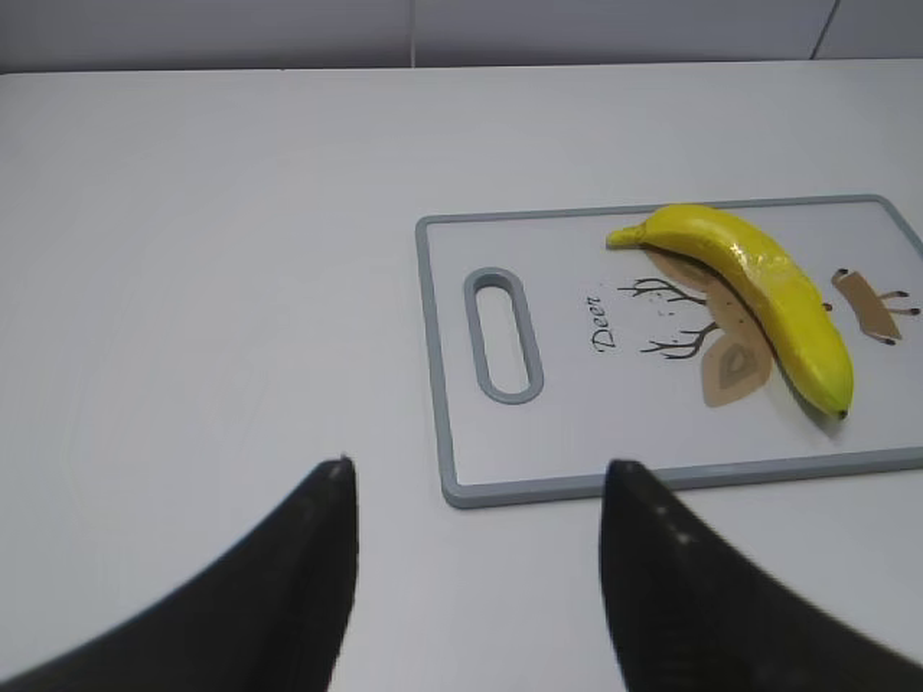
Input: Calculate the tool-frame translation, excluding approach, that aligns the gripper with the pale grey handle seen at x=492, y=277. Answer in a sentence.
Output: The gripper should go 0.6 inches to the right and 2.6 inches down.
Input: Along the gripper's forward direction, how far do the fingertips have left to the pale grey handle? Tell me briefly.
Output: Looks like 14.4 inches.
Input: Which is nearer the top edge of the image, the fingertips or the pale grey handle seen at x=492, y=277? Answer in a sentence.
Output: The pale grey handle seen at x=492, y=277 is nearer the top of the image than the fingertips.
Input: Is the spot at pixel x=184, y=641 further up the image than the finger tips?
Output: No.
